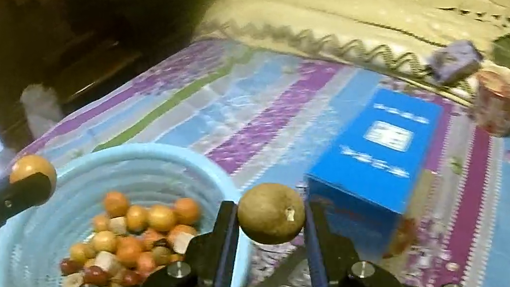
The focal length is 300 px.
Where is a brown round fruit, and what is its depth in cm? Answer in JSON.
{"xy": [272, 214], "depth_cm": 11.0}
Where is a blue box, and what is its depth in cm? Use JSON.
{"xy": [380, 167], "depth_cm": 23.6}
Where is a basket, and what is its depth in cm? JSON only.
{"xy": [26, 261], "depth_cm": 30.2}
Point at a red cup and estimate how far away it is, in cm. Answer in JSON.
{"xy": [500, 103], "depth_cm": 47.5}
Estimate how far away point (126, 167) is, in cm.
43.4
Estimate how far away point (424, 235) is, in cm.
36.1
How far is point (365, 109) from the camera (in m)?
0.31
